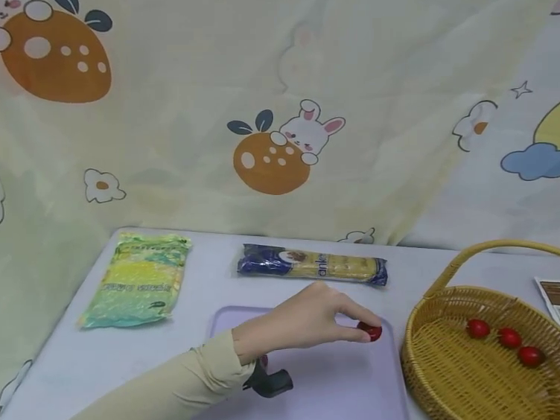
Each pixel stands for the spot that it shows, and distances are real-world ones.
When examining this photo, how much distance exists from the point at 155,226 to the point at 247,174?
0.27 meters

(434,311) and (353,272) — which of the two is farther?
(353,272)

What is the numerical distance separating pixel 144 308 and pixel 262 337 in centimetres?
28.2

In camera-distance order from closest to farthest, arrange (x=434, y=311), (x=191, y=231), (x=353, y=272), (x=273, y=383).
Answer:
(x=273, y=383)
(x=434, y=311)
(x=353, y=272)
(x=191, y=231)

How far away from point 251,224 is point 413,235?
1.128ft

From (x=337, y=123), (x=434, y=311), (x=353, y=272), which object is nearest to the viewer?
(x=337, y=123)

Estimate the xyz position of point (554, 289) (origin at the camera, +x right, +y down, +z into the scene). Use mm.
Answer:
(523, 169, 649)

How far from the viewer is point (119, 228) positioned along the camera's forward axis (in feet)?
2.43

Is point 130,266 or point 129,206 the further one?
point 129,206

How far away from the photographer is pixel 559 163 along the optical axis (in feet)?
1.86

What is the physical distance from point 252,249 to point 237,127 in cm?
25.8

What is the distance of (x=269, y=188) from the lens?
628mm

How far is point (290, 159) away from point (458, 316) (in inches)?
16.47

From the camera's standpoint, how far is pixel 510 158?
578 millimetres

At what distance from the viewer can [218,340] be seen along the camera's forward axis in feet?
1.24

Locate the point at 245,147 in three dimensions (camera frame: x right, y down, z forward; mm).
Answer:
(-56, -113, 577)

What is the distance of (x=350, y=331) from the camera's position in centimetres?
41.4

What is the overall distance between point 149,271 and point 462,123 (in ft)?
1.94

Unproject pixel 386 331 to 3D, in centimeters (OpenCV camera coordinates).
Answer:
(17.8, 22.4, 56.6)

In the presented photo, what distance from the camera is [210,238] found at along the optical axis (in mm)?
718

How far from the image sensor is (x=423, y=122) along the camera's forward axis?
1.753ft

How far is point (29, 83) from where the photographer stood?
479 mm

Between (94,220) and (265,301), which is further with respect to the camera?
(94,220)
